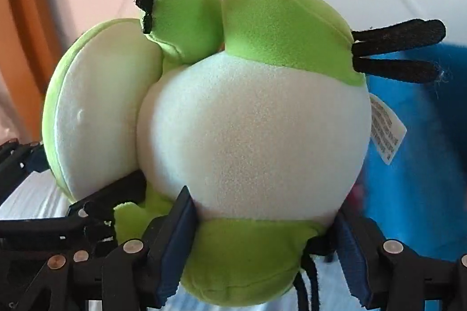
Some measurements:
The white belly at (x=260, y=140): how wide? 2.2 inches
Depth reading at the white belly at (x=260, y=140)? 3.6 inches
